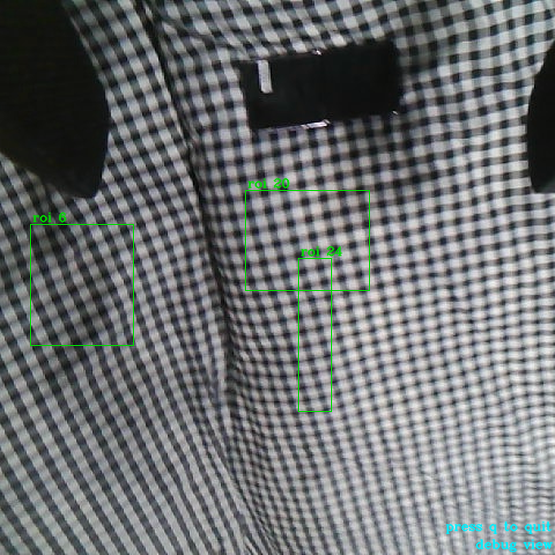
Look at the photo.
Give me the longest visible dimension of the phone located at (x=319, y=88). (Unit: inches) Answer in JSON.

{"value_in": 6.3}

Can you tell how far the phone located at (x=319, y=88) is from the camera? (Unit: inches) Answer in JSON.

{"value_in": 22.8}

